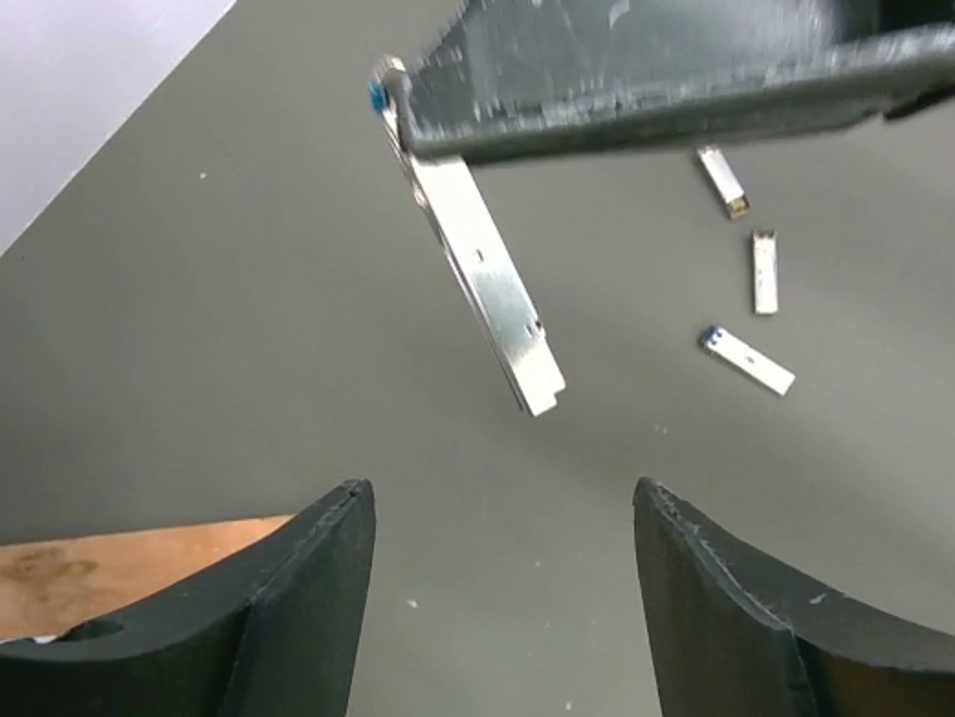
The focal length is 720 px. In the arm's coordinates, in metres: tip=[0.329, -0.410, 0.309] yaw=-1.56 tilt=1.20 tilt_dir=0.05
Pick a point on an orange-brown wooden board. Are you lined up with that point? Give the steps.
Orange-brown wooden board: pixel (17, 591)
Spot straight below the gripper: (556, 596)
Error right in the image ≈ -0.334 m
Error up in the image ≈ 0.001 m
Image right, in the arm's axes = (cos(yaw), sin(yaw)) = (cos(-1.56), sin(-1.56)) = (0.011, -1.000)
Image up, in the arm's axes = (-sin(yaw), cos(yaw)) = (1.000, 0.011)
Move = error right × image right + error up × image up = -0.334 × (0.011, -1.000) + 0.001 × (1.000, 0.011) = (-0.003, 0.334) m
Goal = tip + move = (0.329, -0.410) + (-0.003, 0.334) = (0.326, -0.076) m
Distance to move = √((-0.003)² + 0.334²) = 0.334 m
Lined up (within 0.02 m)? 0.334 ≥ 0.02, so no
